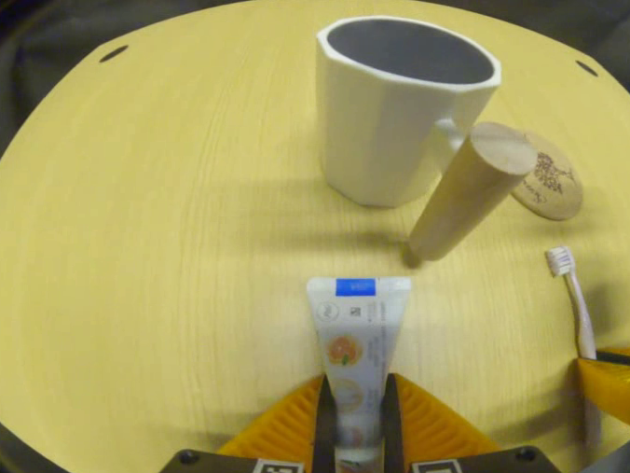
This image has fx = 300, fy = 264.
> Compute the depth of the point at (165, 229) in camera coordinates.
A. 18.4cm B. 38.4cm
A.
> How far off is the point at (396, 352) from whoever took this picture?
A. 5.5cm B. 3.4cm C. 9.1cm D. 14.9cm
D.
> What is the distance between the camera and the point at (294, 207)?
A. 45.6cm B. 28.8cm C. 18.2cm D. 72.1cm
C.
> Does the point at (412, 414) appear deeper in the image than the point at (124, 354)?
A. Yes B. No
B.
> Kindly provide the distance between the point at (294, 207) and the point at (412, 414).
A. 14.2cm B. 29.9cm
A.
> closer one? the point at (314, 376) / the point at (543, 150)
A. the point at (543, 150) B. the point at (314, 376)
B.
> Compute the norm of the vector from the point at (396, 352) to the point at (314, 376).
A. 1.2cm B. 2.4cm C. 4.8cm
C.
